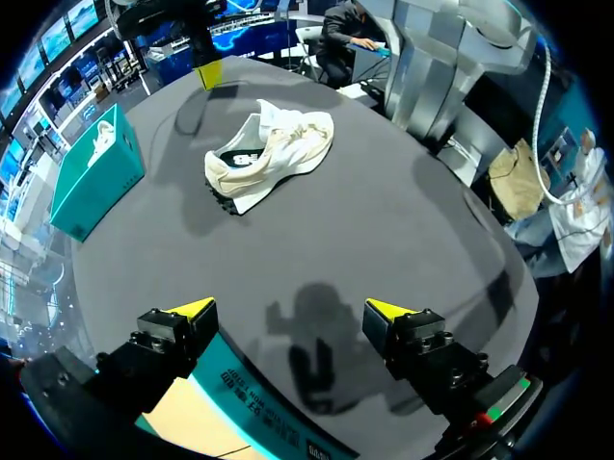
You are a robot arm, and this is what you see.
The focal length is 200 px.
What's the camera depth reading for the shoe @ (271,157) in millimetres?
Roughly 302 mm.

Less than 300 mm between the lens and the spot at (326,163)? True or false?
False.

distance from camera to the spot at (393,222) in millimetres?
Roughly 354 mm.

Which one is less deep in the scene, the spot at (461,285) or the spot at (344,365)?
The spot at (344,365).

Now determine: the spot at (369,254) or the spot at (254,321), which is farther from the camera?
The spot at (369,254).

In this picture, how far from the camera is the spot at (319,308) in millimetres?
Roughly 294 mm.

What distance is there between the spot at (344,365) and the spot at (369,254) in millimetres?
Roughly 186 mm.

